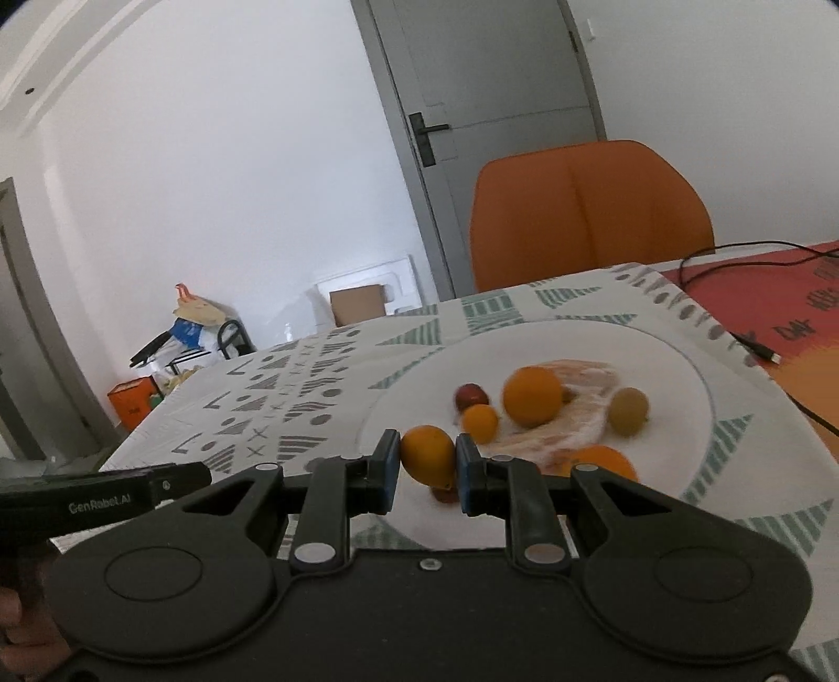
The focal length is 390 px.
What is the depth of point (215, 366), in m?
0.556
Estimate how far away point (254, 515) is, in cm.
6.6
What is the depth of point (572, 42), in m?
1.211
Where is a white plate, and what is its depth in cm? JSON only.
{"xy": [677, 368], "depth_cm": 20.6}
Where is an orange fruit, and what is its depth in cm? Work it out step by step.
Location: (428, 455)
Endpoints: (428, 425), (428, 486)
Span in pixels = 486 - 425 = 61 px
Real span ≈ 2.0 cm
Depth = focal length × real span / span in pixels = 390 × 2.0 / 61 = 12.8 cm
